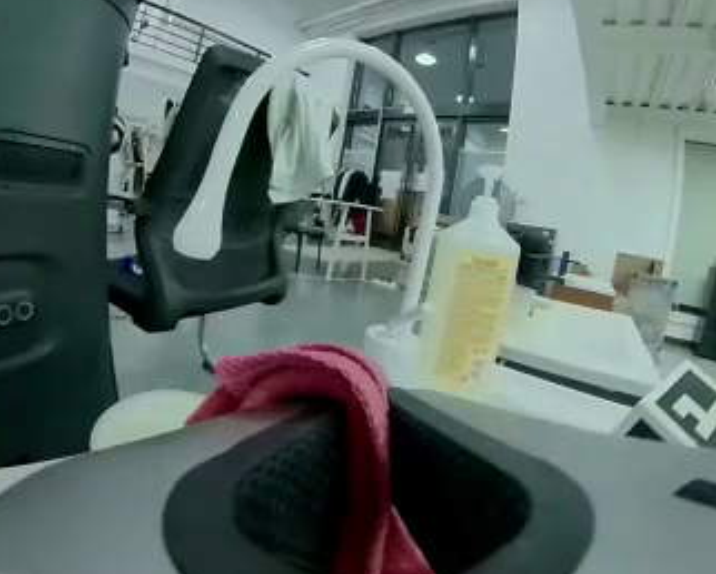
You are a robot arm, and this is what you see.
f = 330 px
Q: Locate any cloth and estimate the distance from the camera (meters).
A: x=321, y=386, 0.10 metres
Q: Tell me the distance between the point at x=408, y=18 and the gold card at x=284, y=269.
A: I don't see the gold card anywhere in the frame.
